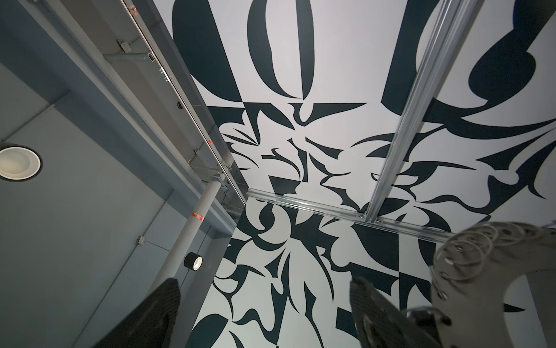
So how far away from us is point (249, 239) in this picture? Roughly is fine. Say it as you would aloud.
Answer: Thirty-four inches.
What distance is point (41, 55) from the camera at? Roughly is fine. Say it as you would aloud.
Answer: Fifty-eight inches.
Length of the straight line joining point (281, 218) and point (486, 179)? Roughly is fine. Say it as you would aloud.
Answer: Twenty-five inches.
